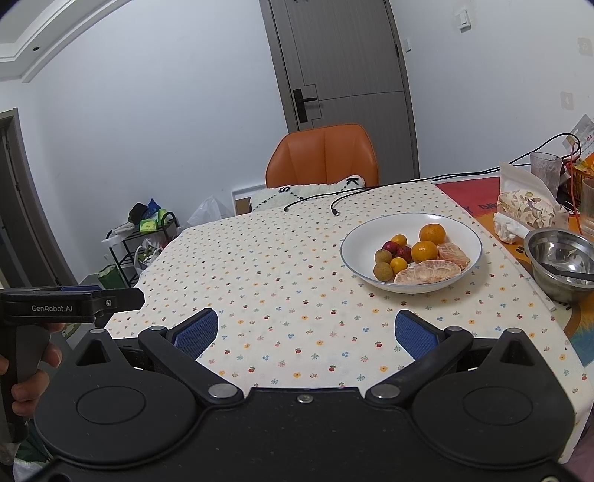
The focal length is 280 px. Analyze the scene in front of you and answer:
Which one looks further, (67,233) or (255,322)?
(67,233)

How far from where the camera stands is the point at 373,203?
24.95 inches

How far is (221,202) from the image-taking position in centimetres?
185.3

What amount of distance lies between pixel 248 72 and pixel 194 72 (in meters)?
0.390

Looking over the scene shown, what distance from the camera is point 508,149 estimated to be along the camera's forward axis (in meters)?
0.839

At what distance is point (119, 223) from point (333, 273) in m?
2.309

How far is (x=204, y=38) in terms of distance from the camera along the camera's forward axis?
4.684 ft

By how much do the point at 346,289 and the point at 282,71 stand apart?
1.711 metres

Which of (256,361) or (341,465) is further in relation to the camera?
(256,361)

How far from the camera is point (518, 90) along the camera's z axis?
0.651 metres

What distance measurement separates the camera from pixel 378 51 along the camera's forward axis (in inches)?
59.35

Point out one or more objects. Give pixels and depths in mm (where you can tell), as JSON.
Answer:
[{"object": "flowered tablecloth", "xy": [278, 267], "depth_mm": 470}, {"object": "white oval bowl", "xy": [352, 251], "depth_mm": 412}, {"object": "steel bowl", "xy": [562, 261]}, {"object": "orange chair", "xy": [322, 155], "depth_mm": 1112}, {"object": "tissue pack", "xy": [527, 211], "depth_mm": 368}]

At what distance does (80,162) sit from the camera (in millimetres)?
1736

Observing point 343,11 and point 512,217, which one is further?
point 343,11

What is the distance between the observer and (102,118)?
5.259 feet

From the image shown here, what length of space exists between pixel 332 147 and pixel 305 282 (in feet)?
2.674

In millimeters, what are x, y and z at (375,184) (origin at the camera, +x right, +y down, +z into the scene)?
(253, -219, 967)

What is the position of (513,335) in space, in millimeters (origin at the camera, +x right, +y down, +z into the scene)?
(71, 31, 71)
